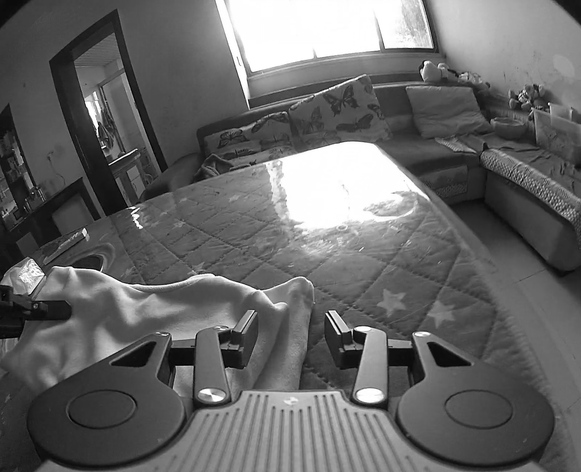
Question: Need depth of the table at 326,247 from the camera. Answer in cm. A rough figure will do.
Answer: Roughly 26 centimetres.

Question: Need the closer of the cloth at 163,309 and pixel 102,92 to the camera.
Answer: The cloth at 163,309.

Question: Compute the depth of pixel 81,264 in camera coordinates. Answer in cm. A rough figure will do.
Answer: Roughly 42 centimetres.

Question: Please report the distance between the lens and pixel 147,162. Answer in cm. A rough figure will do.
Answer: Roughly 363 centimetres.

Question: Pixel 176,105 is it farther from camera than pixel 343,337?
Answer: Yes.

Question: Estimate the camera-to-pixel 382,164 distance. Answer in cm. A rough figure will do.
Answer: Roughly 41 centimetres.

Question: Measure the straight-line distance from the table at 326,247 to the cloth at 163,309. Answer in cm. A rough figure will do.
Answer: Roughly 16 centimetres.

